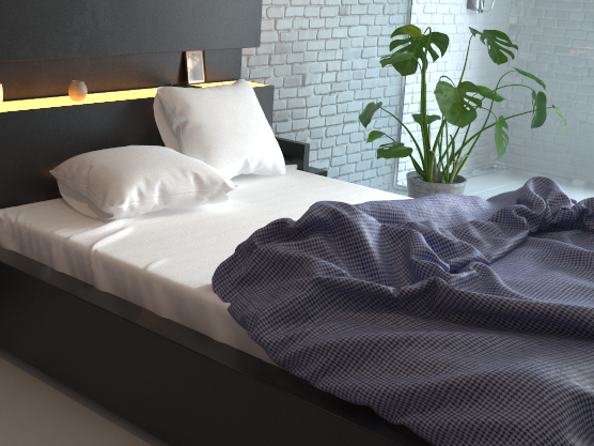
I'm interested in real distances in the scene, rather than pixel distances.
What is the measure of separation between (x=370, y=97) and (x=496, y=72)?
711 millimetres

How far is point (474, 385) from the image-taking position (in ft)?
6.81

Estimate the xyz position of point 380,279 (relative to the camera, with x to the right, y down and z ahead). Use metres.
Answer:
(0.22, 0.15, 2.60)

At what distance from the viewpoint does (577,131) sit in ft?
16.7

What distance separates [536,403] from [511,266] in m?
0.86

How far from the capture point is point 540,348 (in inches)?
87.1

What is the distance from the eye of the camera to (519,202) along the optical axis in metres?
3.21

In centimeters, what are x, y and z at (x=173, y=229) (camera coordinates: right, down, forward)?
(-42, 2, 317)

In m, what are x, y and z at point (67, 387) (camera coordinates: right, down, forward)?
(-0.72, 0.52, 2.96)

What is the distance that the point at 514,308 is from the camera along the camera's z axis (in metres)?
2.30

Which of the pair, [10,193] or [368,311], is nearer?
[368,311]

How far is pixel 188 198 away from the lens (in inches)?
132

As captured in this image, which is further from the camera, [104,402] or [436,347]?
[104,402]

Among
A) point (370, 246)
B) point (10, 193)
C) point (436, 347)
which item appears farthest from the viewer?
point (10, 193)

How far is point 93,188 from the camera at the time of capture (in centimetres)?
323

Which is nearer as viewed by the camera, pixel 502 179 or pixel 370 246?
pixel 370 246

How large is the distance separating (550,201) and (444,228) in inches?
14.9

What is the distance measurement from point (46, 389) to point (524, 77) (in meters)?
3.31

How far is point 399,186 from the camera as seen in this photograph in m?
5.85

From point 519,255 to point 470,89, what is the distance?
166cm

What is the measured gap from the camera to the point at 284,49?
4.79m

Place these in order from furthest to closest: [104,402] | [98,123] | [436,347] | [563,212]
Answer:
[98,123]
[563,212]
[104,402]
[436,347]

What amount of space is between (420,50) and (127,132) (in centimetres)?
191
